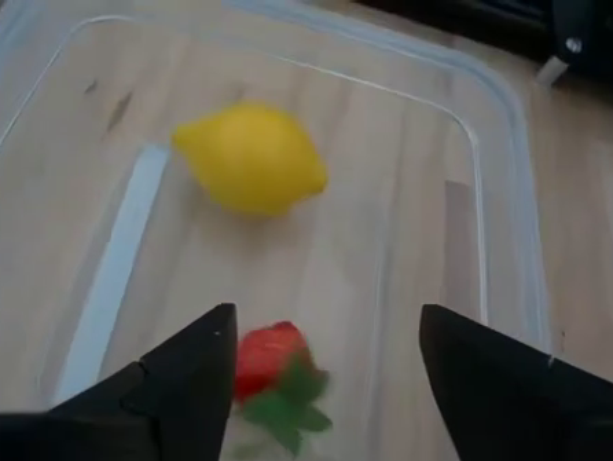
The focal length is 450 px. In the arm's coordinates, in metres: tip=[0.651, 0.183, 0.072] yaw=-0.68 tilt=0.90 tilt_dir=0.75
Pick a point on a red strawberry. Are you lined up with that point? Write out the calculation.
Red strawberry: at (270, 363)
Spot straight below the gripper: (290, 388)
Gap right in the image ≈ -0.008 m
Gap up in the image ≈ 0.008 m
Image right, in the arm's axes = (cos(yaw), sin(yaw)) = (cos(-0.68), sin(-0.68)) = (0.778, -0.629)
Image up, in the arm's axes = (-sin(yaw), cos(yaw)) = (0.629, 0.778)
Move = gap right × image right + gap up × image up = -0.008 × (0.778, -0.629) + 0.008 × (0.629, 0.778) = (-0.001, 0.011) m
New position = tip + move = (0.651, 0.183) + (-0.001, 0.011) = (0.650, 0.194) m
Distance to move = √((-0.001)² + 0.011²) = 0.011 m
Lined up (within 0.02 m)? 0.011 < 0.02, so yes
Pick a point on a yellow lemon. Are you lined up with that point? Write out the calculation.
Yellow lemon: at (249, 154)
Spot straight below the gripper: (290, 388)
Gap right in the image ≈ -0.022 m
Gap up in the image ≈ 0.078 m
Image right, in the arm's axes = (cos(yaw), sin(yaw)) = (cos(-0.68), sin(-0.68)) = (0.778, -0.629)
Image up, in the arm's axes = (-sin(yaw), cos(yaw)) = (0.629, 0.778)
Move = gap right × image right + gap up × image up = -0.022 × (0.778, -0.629) + 0.078 × (0.629, 0.778) = (0.032, 0.075) m
New position = tip + move = (0.651, 0.183) + (0.032, 0.075) = (0.683, 0.258) m
Distance to move = √(0.032² + 0.075²) = 0.082 m
Lined up (within 0.02 m)? 0.082 ≥ 0.02, so no
